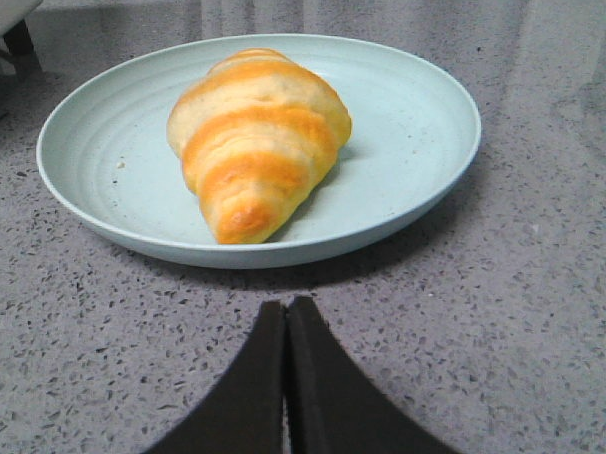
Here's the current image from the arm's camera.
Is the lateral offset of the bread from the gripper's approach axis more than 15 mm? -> Yep
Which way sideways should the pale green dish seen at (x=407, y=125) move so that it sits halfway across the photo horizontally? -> Left
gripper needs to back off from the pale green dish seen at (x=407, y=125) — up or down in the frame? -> Down
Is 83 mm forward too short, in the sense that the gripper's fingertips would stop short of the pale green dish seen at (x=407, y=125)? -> Yep
